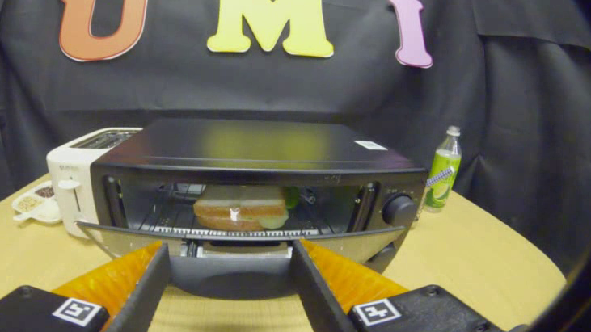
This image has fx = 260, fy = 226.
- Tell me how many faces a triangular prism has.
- five faces
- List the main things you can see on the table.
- toaster oven, white toaster, bottle, white dish
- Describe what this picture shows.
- A gripper with orange fingers reaches toward a black toaster oven with food inside, on a table in front of a black curtain with colorful letters.
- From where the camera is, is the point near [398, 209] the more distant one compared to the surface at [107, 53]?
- no
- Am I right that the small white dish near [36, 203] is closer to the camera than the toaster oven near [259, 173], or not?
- no
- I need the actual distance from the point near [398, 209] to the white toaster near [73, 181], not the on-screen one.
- 38 cm
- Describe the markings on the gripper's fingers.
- Each side of the gripper has a square black-and-white marker on it.
